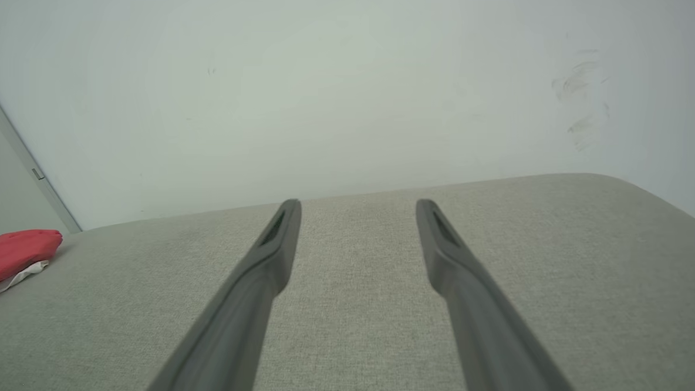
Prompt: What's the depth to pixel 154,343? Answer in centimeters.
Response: The depth is 27.9 cm.

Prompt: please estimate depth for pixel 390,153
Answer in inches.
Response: The camera is 25.4 in from pixel 390,153.

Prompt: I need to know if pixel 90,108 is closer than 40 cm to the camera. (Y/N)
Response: N

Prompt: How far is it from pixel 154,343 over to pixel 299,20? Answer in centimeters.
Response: Somewhere around 57.0 cm.

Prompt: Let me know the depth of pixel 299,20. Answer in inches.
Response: Approximately 21.9 in.

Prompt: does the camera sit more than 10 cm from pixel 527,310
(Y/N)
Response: Y

